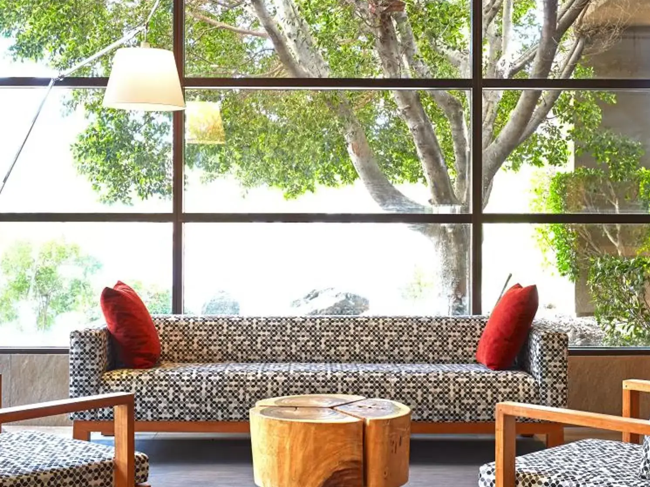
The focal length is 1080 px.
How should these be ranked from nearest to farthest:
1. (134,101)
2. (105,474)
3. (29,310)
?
(105,474) → (134,101) → (29,310)

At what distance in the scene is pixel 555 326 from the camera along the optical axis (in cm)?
647

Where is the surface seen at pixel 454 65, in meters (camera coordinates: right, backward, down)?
(0.80, -6.70, -1.10)

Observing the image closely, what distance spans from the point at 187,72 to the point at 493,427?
9.34 ft

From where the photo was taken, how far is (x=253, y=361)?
613 cm

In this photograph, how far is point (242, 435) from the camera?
6.28 metres

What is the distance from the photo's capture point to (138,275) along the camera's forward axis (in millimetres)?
6698

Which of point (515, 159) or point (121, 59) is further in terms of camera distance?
point (515, 159)

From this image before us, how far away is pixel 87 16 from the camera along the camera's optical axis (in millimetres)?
6644

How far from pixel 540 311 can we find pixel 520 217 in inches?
23.2

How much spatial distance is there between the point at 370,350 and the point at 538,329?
1010mm

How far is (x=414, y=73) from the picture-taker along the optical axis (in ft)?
22.0

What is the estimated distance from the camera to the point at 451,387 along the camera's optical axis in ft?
18.4

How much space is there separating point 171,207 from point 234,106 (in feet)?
2.43

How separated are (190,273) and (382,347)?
1328 millimetres

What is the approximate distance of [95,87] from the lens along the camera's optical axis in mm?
6650

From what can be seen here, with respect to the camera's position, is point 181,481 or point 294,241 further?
point 294,241

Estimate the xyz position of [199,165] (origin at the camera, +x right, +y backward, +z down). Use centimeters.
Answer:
(-78, -670, -49)

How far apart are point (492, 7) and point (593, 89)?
802 millimetres

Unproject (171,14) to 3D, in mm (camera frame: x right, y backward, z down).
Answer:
(-947, -6666, -1421)

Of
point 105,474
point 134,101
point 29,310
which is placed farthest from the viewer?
point 29,310

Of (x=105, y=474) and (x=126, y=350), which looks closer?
(x=105, y=474)

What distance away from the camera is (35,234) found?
6.64m
